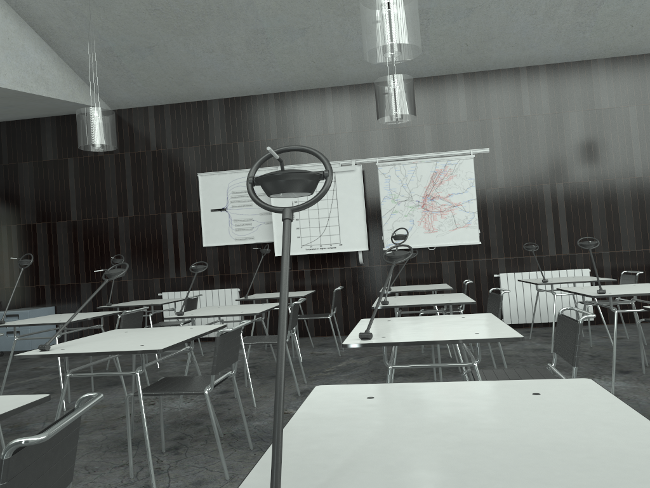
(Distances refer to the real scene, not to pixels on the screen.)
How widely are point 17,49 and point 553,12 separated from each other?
580 cm

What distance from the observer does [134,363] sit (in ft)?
10.6

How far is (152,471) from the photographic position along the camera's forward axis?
8.07 ft

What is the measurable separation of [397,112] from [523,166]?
2.69 metres

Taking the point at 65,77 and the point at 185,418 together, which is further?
the point at 65,77

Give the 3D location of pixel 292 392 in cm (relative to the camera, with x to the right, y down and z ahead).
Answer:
(-25, 113, 431)

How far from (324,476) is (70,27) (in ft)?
21.9

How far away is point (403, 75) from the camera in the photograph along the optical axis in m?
5.07

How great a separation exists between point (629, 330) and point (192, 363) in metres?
4.82

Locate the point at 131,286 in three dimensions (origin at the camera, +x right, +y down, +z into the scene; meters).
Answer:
(-2.65, 0.58, 7.68)

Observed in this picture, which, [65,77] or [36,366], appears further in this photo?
[65,77]

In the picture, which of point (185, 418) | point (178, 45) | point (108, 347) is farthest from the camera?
point (178, 45)

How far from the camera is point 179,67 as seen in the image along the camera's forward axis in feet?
22.8

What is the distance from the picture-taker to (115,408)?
4131mm

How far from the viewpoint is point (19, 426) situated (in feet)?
12.5

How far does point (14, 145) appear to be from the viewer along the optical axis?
8004 millimetres

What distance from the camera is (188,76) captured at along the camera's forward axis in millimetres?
7145

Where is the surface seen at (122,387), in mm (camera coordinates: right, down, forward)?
(-1753, 1243, 4867)

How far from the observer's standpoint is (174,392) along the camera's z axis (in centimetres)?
269

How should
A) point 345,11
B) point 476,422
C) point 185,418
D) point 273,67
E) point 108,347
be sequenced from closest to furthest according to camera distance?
point 476,422, point 108,347, point 185,418, point 345,11, point 273,67

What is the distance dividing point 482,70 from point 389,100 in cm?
268

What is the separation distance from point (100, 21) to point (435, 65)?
155 inches

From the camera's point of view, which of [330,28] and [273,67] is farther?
[273,67]
